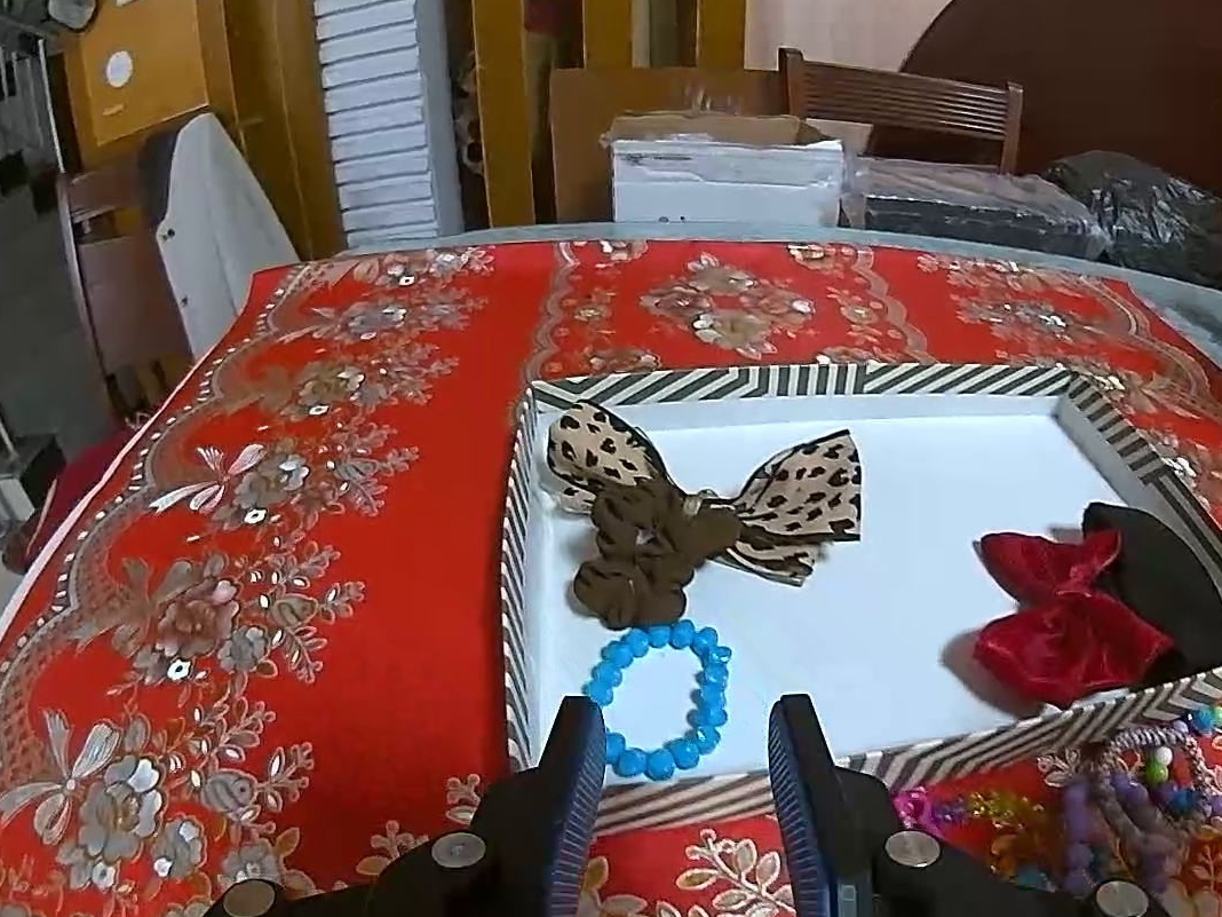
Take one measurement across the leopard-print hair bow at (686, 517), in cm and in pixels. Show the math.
Physical span ≈ 11.0 cm
Edges: (590, 516), (859, 521)
Span in pixels = √((859 − 590)² + (521 − 516)²) = 269 px
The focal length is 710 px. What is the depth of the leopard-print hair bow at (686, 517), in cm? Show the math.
Distance = focal length × physical span / span in pixels = 710 × 11.0 / 269 = 29.0 cm
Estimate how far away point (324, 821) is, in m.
0.21
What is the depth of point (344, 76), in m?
0.88
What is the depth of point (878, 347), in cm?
46.9
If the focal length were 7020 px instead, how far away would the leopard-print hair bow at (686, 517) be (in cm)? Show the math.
Distance = focal length × physical span / span in pixels = 7020 × 11.0 / 269 = 287.1 cm
